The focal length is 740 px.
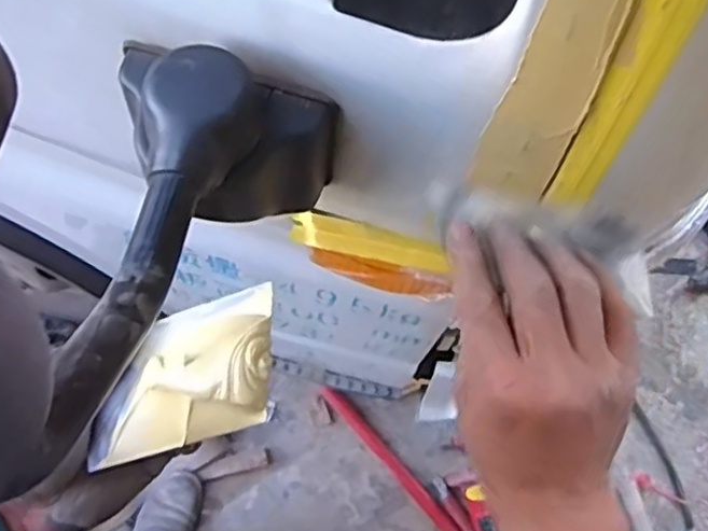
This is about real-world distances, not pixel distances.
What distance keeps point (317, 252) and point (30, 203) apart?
0.253 meters

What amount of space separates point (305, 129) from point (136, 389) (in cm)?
17.8

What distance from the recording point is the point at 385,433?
1578mm

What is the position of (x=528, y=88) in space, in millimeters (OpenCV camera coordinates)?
(87, -89, 371)

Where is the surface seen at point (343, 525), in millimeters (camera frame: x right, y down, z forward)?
(-23, 517, 1503)

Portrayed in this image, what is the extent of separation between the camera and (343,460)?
1.541 m

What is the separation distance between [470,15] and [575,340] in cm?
17.1

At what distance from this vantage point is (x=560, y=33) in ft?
1.093

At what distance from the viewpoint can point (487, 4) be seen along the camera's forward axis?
336mm

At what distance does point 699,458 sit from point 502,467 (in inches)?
53.28

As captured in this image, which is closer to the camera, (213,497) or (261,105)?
(261,105)

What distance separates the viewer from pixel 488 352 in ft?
1.270

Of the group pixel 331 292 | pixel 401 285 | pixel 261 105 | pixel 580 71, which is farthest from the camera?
pixel 331 292

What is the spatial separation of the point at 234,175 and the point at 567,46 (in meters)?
0.189

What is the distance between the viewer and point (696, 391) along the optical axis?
158.6cm

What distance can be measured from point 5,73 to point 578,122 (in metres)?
0.288

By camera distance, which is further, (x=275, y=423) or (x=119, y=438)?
(x=275, y=423)

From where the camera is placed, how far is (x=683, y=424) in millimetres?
1573

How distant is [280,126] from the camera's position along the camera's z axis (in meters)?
0.409

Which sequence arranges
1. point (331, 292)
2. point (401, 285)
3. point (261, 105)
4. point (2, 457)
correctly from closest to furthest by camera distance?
point (2, 457), point (261, 105), point (401, 285), point (331, 292)

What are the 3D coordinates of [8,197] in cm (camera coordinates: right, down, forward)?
(-29.0, -5.7, 60.9)

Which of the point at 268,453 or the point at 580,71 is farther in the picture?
the point at 268,453

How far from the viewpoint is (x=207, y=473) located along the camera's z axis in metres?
1.519
